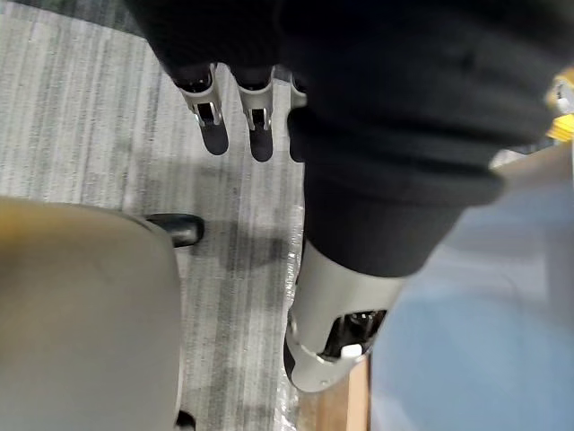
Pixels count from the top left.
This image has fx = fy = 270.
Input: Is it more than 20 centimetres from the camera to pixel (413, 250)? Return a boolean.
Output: False
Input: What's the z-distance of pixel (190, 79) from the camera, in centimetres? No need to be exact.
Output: Approx. 11 centimetres.
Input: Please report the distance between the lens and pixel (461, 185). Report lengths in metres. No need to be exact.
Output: Approx. 0.07 metres.
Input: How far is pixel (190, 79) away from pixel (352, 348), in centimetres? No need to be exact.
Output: Approx. 13 centimetres.
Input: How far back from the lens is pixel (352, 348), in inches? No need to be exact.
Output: Approx. 4 inches.
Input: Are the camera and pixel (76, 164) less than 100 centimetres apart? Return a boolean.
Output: True
